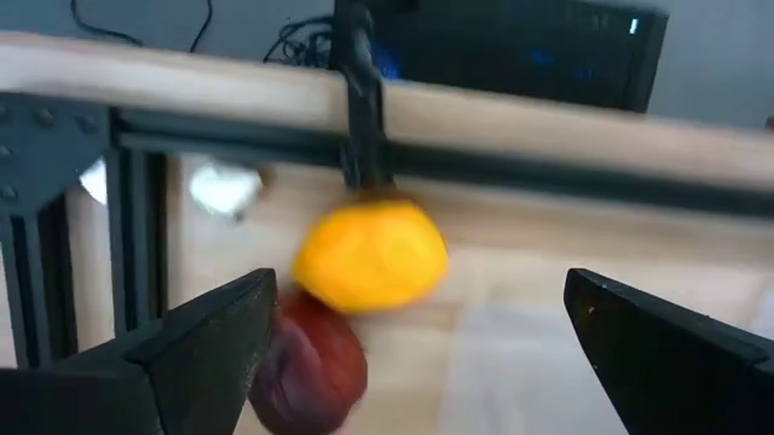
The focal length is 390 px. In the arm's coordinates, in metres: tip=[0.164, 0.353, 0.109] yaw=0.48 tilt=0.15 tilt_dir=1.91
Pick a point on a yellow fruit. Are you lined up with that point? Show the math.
Yellow fruit: pixel (370, 255)
Spot straight below the gripper: (410, 233)
Offset right in the picture ≈ -0.018 m
Offset up in the picture ≈ -0.010 m
Picture right, in the arm's axes = (cos(yaw), sin(yaw)) = (cos(0.48), sin(0.48)) = (0.887, 0.462)
Picture up, in the arm's axes = (-sin(yaw), cos(yaw)) = (-0.462, 0.887)
Move = offset right × picture right + offset up × picture up = -0.018 × (0.887, 0.462) + (-0.010) × (-0.462, 0.887) = (-0.011, -0.017) m
New position = tip + move = (0.164, 0.353) + (-0.011, -0.017) = (0.153, 0.336) m
Distance to move = √((-0.011)² + (-0.017)²) = 0.02025 m
Lined up (within 0.02 m)? 0.02025 ≥ 0.02, so no
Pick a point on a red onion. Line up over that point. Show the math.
Red onion: pixel (307, 365)
Spot straight below the gripper: (410, 233)
Offset right in the picture ≈ -0.049 m
Offset up in the picture ≈ -0.066 m
Picture right, in the arm's axes = (cos(yaw), sin(yaw)) = (cos(0.48), sin(0.48)) = (0.887, 0.462)
Picture up, in the arm's axes = (-sin(yaw), cos(yaw)) = (-0.462, 0.887)
Move = offset right × picture right + offset up × picture up = -0.049 × (0.887, 0.462) + (-0.066) × (-0.462, 0.887) = (-0.013, -0.081) m
New position = tip + move = (0.164, 0.353) + (-0.013, -0.081) = (0.151, 0.272) m
Distance to move = √((-0.013)² + (-0.081)²) = 0.082 m
Lined up to begin with (within 0.02 m)? 0.082 ≥ 0.02, so no
